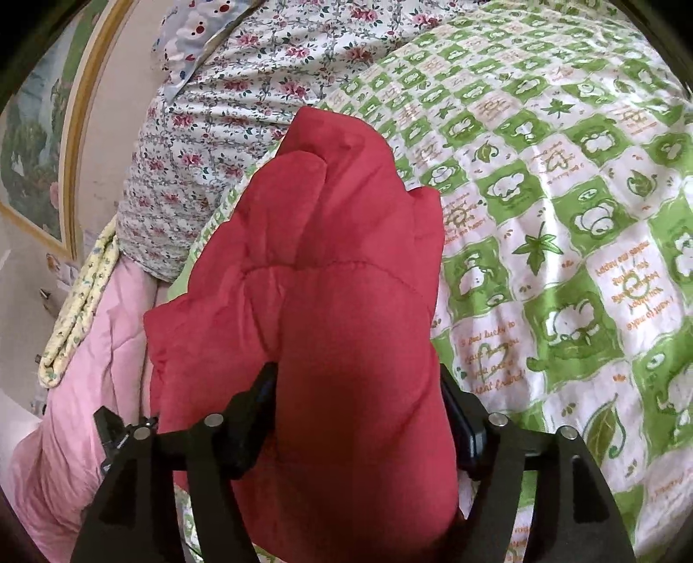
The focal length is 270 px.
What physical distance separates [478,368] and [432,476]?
6.4 centimetres

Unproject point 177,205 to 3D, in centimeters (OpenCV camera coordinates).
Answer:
(-45.7, -24.0, 56.2)

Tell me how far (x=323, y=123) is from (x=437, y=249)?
0.108 meters

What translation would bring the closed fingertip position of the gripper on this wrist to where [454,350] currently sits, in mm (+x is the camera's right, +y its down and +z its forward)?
(52, -9, -2)

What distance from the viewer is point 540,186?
0.380 feet

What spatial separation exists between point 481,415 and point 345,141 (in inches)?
5.79

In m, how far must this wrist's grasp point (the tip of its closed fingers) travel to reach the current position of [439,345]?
0.048

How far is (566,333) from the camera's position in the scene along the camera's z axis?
0.083 m

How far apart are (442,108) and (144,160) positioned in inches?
26.00

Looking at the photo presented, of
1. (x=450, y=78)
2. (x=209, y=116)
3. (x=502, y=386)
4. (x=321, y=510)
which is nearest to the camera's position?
(x=321, y=510)

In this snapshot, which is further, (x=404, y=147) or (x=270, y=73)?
(x=270, y=73)

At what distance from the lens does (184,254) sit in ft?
2.375

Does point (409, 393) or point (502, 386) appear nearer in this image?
point (409, 393)

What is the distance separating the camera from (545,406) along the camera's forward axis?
0.079m

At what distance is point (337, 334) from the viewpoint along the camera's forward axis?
84 millimetres

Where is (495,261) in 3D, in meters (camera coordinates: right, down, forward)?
(0.077, -0.019, 0.127)

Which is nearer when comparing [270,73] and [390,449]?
[390,449]

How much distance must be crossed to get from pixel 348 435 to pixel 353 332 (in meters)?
0.032

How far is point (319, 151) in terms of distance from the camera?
0.450 ft

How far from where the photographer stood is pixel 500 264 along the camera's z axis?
0.124 m

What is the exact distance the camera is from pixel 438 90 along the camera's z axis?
0.231 meters

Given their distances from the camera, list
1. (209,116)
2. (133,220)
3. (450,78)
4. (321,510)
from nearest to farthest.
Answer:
1. (321,510)
2. (450,78)
3. (209,116)
4. (133,220)

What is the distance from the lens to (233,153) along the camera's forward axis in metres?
0.476

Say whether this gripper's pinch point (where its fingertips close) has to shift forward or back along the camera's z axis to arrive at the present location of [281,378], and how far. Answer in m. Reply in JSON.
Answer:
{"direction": "back", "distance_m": 0.037}

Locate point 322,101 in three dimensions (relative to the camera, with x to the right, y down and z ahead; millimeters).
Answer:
(-54, -363, 399)

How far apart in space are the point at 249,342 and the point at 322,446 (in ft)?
0.229

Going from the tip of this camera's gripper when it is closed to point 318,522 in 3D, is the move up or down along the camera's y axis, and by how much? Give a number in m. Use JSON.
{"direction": "down", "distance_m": 0.040}
